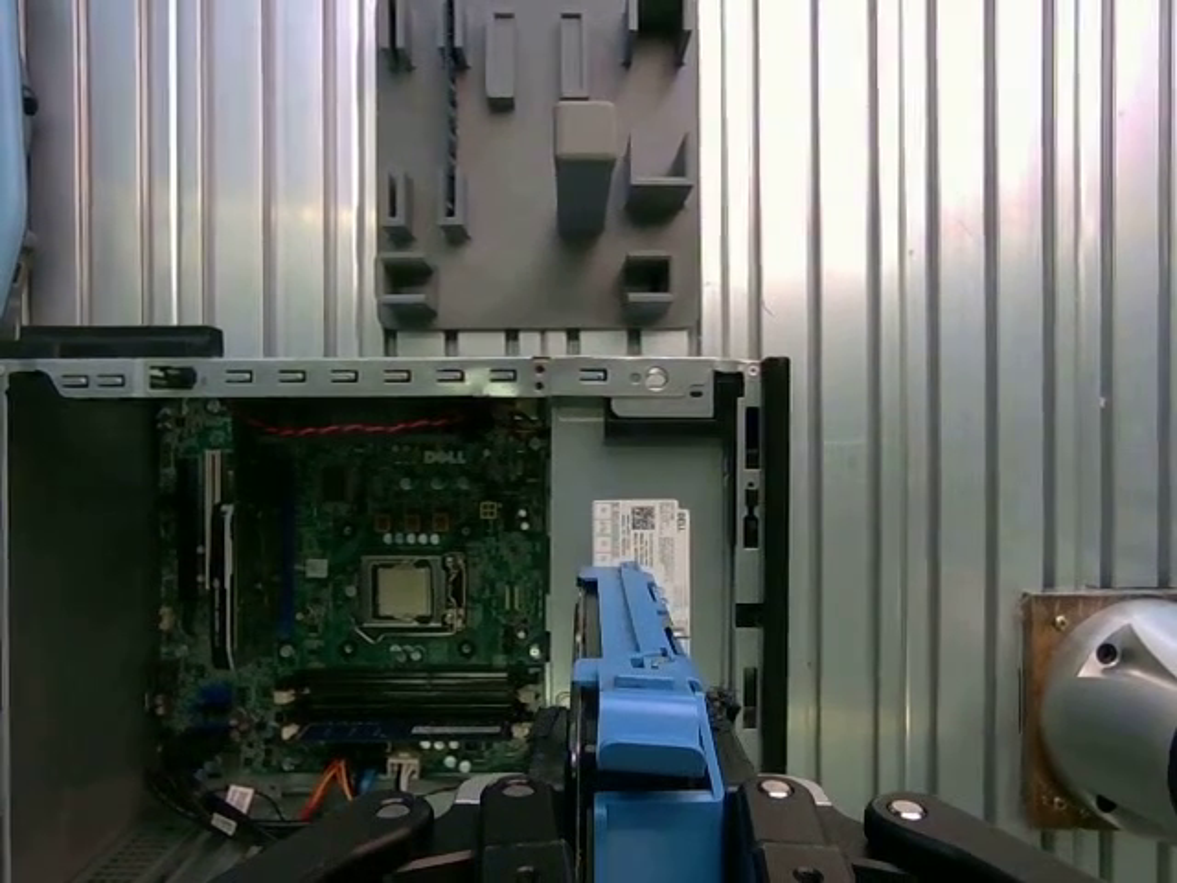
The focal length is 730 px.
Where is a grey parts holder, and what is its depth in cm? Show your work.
Location: (528, 221)
Opposite edges: (377, 165), (697, 165)
Apparent size = 697 - 377 = 320 px
Real size ~ 20.2 cm
Depth = focal length * real size / apparent size = 730 * 20.2 / 320 = 46.1 cm
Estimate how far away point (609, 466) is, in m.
0.32
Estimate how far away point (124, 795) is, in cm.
41.6
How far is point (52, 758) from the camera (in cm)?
34.3
